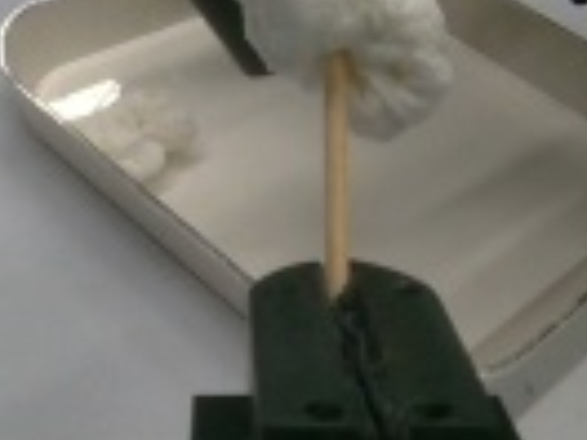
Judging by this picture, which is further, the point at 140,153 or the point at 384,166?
the point at 384,166

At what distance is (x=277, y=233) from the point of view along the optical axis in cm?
22.2

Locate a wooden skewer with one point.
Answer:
(331, 68)

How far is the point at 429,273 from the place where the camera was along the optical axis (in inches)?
8.76

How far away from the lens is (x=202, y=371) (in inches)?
7.47

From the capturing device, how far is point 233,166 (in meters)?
0.237

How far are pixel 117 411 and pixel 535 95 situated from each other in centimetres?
16.9

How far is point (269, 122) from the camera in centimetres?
25.4

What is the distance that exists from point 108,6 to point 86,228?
7.5cm

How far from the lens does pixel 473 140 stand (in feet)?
0.877

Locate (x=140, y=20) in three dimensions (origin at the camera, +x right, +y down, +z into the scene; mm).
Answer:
(-43, -55, 269)

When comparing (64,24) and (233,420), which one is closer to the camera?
(233,420)

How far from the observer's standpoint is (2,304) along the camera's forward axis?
19.1 cm

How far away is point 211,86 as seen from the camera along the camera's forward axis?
0.260 meters

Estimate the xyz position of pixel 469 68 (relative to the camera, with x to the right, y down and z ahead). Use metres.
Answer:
(0.052, -0.045, 0.295)

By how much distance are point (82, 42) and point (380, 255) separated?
9.9 centimetres

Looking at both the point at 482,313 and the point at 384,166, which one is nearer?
the point at 482,313

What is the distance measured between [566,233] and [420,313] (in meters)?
0.157
